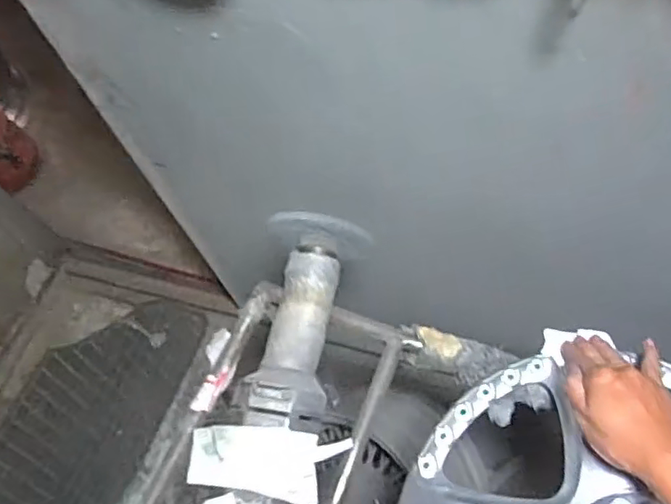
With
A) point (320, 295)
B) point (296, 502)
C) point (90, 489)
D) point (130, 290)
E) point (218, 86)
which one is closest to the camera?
point (296, 502)

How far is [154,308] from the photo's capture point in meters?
1.47

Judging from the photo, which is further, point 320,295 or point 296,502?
point 320,295

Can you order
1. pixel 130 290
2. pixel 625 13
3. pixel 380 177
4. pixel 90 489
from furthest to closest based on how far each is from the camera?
pixel 130 290, pixel 90 489, pixel 380 177, pixel 625 13

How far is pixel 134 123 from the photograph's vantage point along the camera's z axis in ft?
2.71

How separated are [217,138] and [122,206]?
791 mm

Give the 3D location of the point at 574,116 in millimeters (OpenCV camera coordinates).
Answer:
(258, -146, 585)

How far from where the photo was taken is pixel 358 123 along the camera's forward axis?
0.71 metres

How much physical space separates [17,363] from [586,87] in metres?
1.32

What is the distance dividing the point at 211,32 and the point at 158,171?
345mm

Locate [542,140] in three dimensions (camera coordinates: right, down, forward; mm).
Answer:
(243, -131, 641)

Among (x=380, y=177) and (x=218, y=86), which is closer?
(x=218, y=86)

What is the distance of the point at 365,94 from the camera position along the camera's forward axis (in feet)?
2.19

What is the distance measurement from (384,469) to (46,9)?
30.41 inches

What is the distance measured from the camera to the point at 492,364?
0.62 metres

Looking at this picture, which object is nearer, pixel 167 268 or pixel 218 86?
pixel 218 86

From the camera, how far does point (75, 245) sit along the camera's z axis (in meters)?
1.50

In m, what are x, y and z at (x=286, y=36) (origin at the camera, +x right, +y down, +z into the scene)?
(-0.050, -0.231, 0.609)

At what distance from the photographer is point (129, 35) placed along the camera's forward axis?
2.188 feet

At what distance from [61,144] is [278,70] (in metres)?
1.21

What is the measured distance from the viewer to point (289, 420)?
573 millimetres

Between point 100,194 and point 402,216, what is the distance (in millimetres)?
997

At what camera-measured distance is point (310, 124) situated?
750 millimetres
